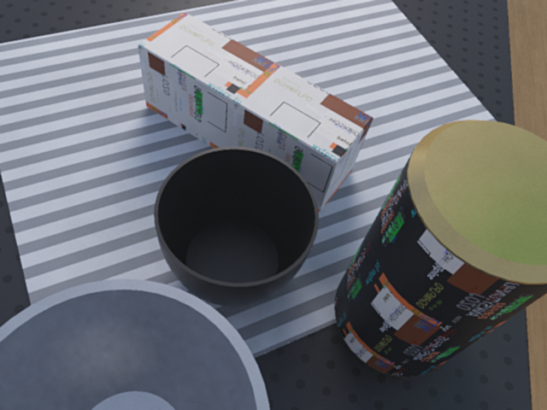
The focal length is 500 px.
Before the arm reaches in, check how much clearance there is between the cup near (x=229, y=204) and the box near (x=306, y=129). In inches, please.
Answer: Approx. 0.8 inches
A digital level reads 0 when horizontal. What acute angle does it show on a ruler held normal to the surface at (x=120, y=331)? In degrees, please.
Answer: Approx. 26°
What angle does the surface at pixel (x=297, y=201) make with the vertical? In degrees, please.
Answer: Approx. 6°
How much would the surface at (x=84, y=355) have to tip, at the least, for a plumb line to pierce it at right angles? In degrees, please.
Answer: Approx. 61°
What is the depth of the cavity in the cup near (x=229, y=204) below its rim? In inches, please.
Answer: Approx. 1.9 inches
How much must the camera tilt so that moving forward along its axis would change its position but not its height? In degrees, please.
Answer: Approx. 57°
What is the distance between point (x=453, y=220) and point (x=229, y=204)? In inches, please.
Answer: Approx. 5.7 inches
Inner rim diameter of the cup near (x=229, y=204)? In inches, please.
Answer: Approx. 2.8 inches
